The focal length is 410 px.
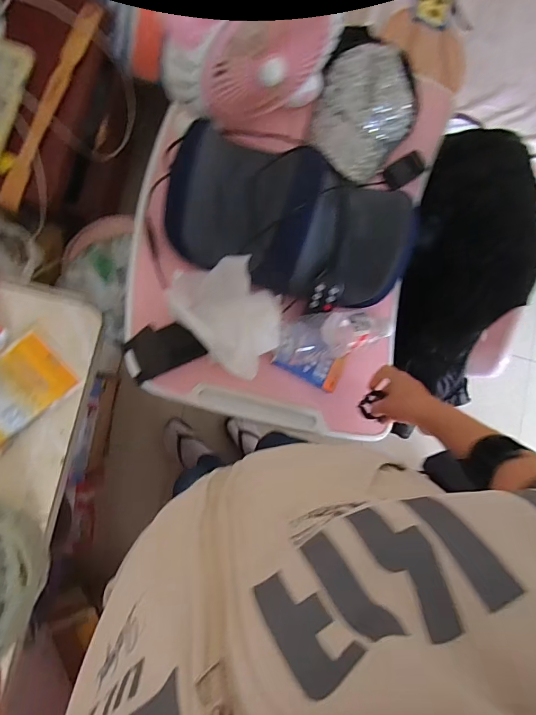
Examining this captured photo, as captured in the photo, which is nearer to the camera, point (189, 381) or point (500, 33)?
point (189, 381)

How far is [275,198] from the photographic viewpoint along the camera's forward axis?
0.548 m

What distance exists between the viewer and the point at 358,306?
24.98 inches

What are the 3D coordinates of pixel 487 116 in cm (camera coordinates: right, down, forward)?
(53.6, -59.1, 101.4)

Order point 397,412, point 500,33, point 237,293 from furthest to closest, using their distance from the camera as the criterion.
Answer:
point 500,33 > point 237,293 > point 397,412

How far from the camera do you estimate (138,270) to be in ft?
2.065

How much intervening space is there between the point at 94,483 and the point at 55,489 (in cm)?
56.9

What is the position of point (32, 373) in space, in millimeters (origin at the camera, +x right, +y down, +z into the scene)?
(-353, 23, 621)

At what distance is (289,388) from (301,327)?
0.418 ft

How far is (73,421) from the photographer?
650mm

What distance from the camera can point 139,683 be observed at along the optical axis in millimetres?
201

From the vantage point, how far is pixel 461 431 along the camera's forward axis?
0.456 m

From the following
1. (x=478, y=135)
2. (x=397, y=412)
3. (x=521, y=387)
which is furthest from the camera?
(x=521, y=387)

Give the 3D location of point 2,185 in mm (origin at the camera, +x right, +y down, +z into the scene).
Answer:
(-478, -310, 746)

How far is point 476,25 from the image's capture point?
1.001m

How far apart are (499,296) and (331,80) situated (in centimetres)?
43.9

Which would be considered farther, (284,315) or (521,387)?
(521,387)

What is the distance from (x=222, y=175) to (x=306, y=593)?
1.707 ft

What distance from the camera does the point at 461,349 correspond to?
2.221ft

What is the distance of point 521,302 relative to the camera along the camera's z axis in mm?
613

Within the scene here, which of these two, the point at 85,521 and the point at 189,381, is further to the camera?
the point at 85,521

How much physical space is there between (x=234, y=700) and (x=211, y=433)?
1.104 m

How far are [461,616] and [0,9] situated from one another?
1.113 meters
